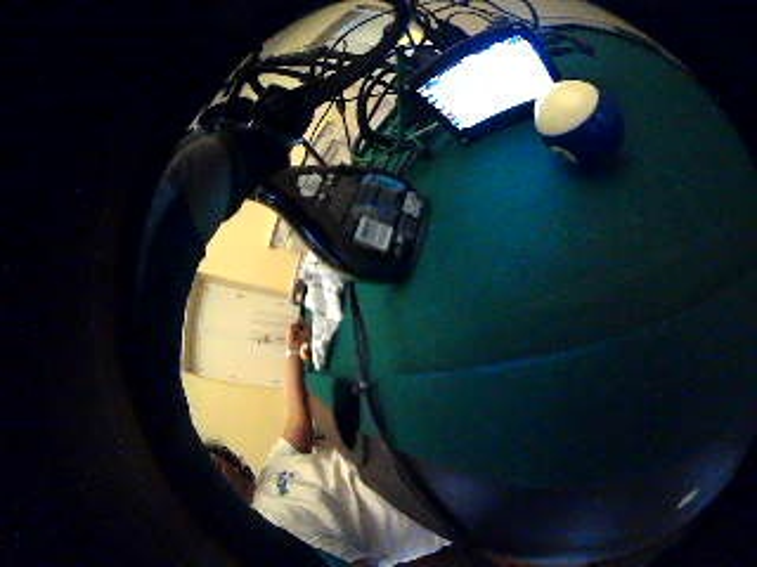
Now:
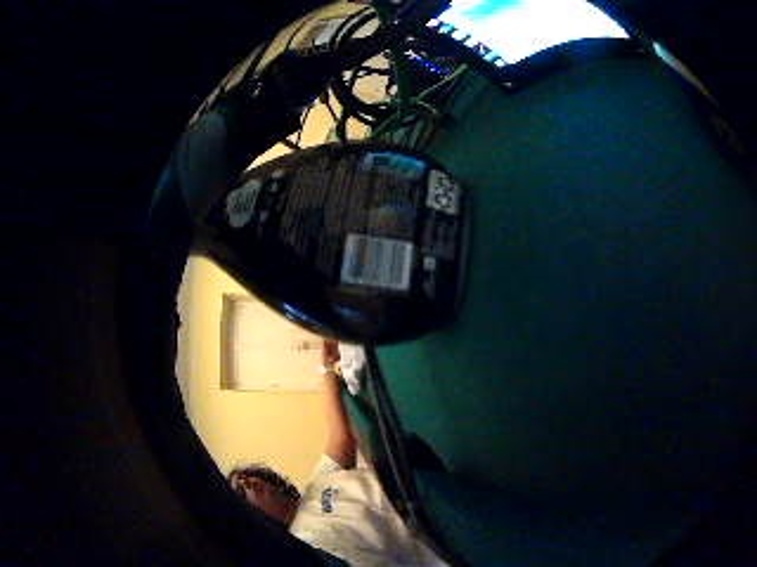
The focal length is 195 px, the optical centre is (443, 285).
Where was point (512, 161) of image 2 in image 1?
[453, 191]
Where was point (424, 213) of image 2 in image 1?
[400, 214]
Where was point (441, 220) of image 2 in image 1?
[409, 219]
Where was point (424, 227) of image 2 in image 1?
[399, 221]
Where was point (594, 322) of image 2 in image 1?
[473, 263]
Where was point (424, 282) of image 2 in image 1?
[395, 248]
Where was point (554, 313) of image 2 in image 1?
[457, 262]
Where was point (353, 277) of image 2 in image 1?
[361, 237]
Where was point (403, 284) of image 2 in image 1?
[384, 246]
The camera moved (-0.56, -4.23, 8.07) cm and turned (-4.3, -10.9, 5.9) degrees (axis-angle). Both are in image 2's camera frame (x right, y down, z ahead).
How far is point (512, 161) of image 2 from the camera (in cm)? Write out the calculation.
Match in image 1: (453, 191)
Lens distortion: too large to triangulate
Estimated depth ≈ 8.9 cm
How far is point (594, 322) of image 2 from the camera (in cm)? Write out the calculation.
Match in image 1: (473, 263)
Lens distortion: too large to triangulate
Estimated depth ≈ 5.2 cm
